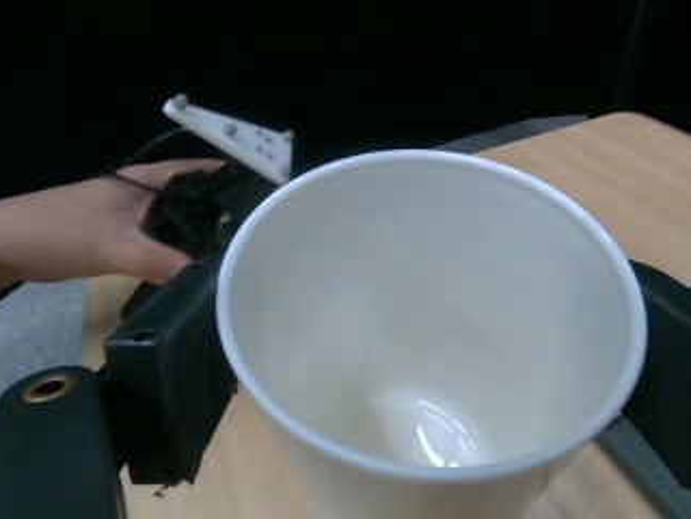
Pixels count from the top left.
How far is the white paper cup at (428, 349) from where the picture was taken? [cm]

I'd say 13.6 centimetres.

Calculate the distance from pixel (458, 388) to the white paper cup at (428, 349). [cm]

Just about 1.5 centimetres.

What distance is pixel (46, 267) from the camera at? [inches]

Maybe 10.5 inches.

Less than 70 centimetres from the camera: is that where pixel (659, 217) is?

yes

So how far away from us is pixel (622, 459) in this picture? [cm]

About 22.3 centimetres.

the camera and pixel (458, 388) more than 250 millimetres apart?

no

